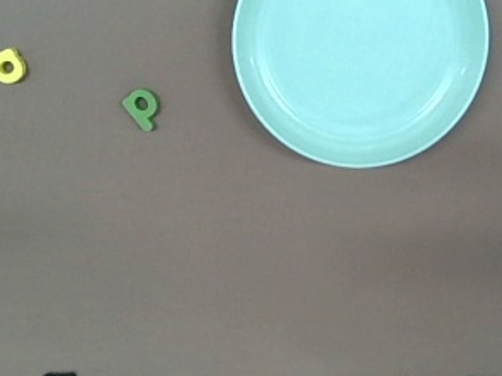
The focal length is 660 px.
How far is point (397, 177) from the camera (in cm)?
56.2
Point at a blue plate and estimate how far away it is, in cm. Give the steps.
Position in the image: (361, 17)
Endpoints: (233, 38), (487, 38)
Size in pixels = 487 - 233 = 254 px
Real size ≈ 19.7 cm
Depth = focal length * real size / size in pixels = 660 * 19.7 / 254 = 51.2 cm
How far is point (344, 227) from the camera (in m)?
0.573
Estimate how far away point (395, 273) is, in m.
0.585
